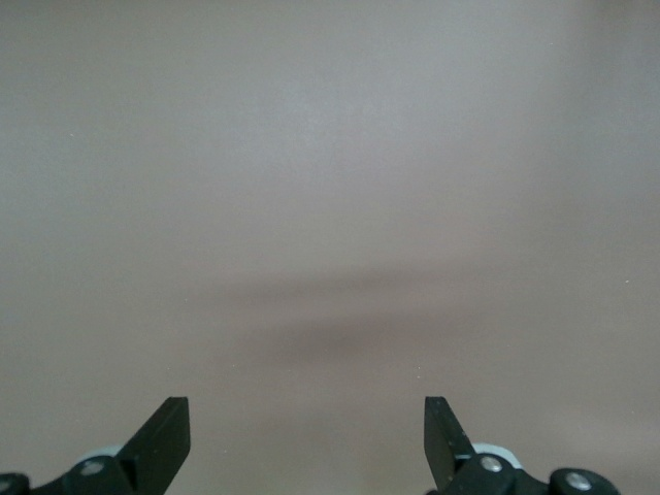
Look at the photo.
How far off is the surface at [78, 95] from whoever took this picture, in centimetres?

56 cm.

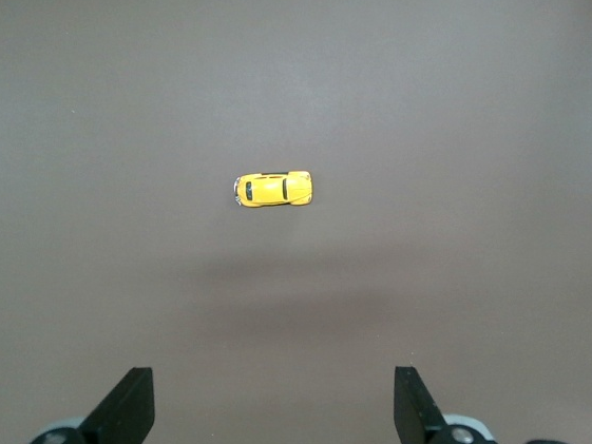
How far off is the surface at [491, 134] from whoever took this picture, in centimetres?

58 cm.

